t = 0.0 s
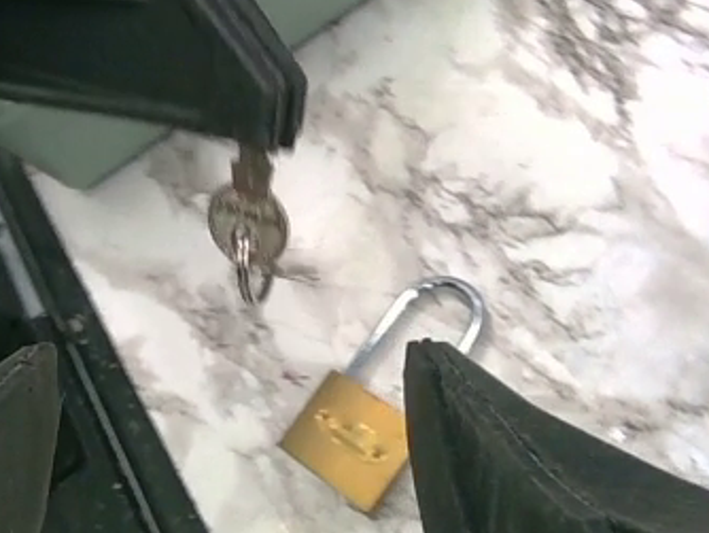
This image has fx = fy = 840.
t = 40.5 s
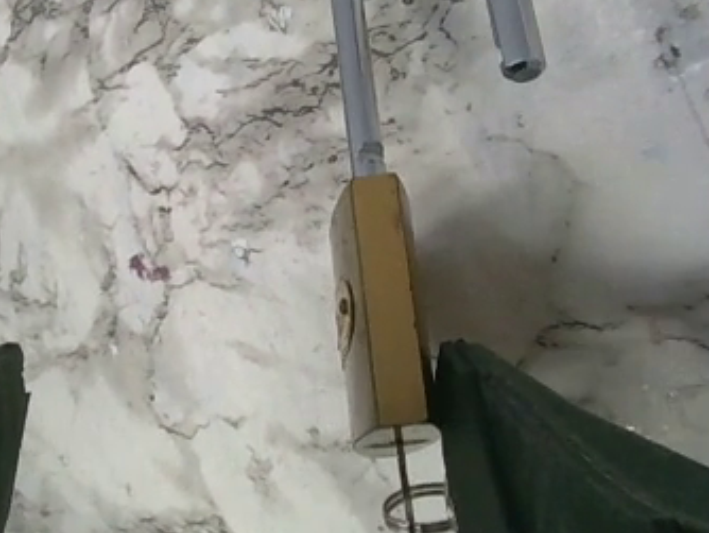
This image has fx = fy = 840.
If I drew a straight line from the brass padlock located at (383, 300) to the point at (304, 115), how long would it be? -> around 7.9 cm
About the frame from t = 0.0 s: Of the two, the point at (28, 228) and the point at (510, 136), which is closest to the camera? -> the point at (510, 136)
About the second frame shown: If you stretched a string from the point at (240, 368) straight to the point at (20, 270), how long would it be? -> around 15.6 cm
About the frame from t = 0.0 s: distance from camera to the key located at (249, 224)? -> around 17.3 cm
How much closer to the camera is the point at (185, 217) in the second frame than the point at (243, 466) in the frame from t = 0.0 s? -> 15.1 cm
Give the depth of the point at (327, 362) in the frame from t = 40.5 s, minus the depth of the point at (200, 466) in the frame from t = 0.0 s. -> -18.9 cm
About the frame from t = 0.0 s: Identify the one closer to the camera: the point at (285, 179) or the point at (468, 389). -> the point at (468, 389)
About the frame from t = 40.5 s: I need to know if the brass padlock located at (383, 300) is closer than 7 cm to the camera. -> no
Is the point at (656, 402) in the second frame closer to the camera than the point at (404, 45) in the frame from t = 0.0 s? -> yes
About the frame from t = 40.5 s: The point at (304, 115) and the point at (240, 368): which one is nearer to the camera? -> the point at (304, 115)
